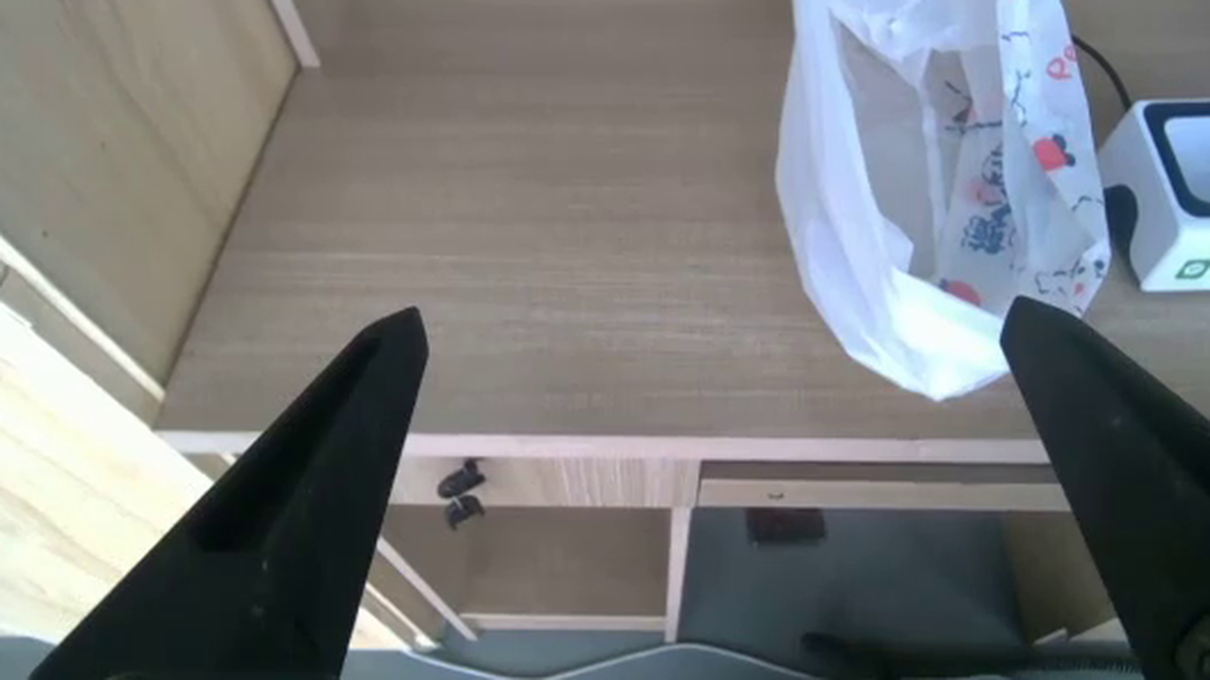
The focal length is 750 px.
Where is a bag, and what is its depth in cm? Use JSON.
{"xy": [939, 165], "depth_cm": 53.1}
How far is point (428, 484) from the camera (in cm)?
48.7
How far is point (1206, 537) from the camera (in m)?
0.079
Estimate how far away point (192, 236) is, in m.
0.465
